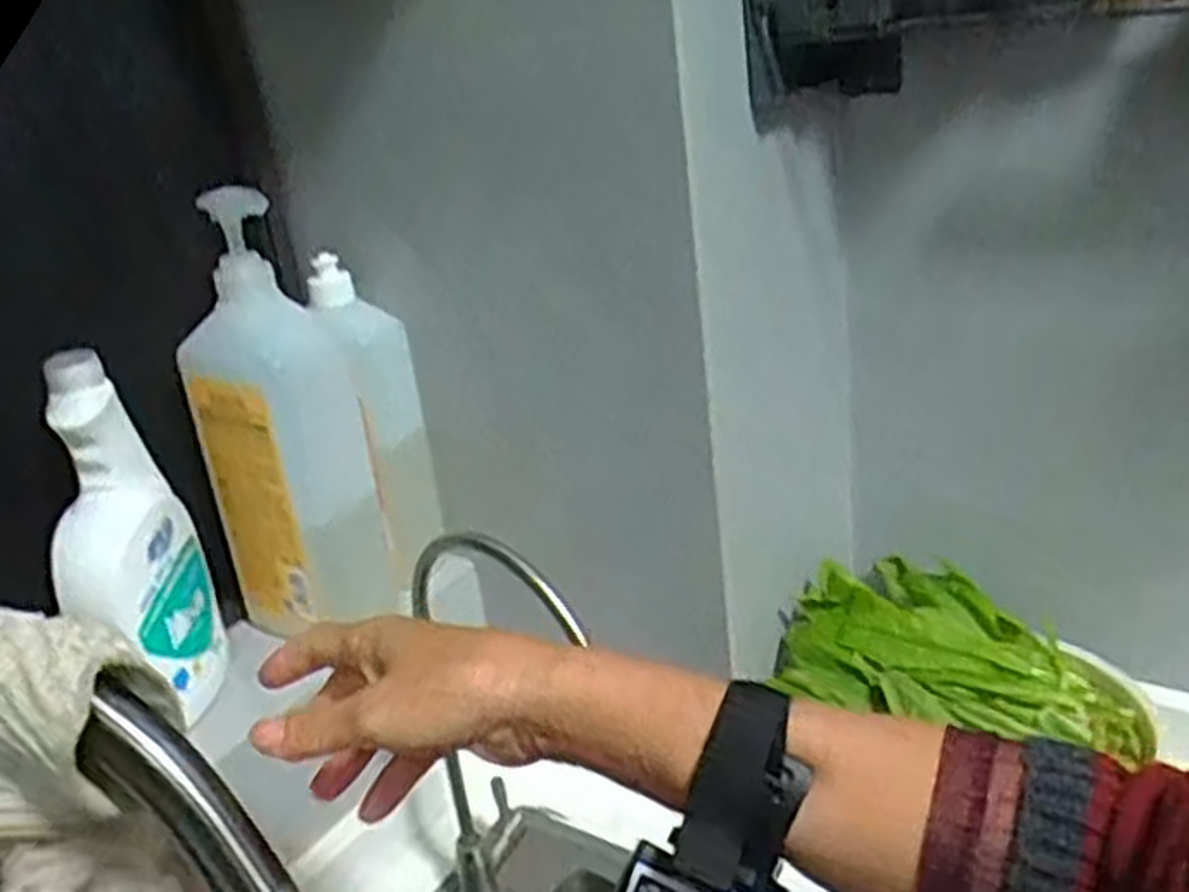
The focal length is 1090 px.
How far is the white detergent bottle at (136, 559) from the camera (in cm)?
65.3
